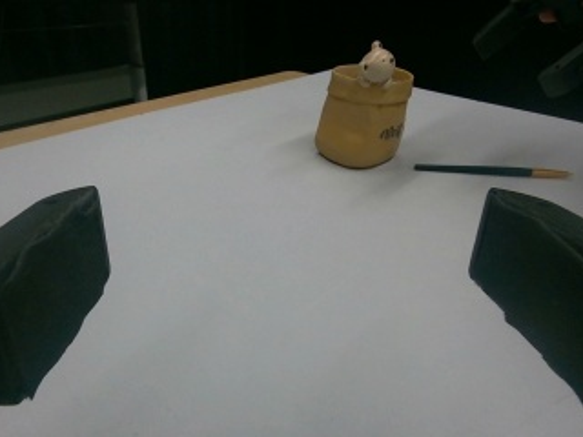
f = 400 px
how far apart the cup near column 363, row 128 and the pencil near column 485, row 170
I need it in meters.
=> 0.130 m or so.
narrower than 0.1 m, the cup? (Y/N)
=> Y
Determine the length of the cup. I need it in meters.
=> That's around 0.107 m.
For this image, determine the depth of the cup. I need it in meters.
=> Roughly 0.349 m.
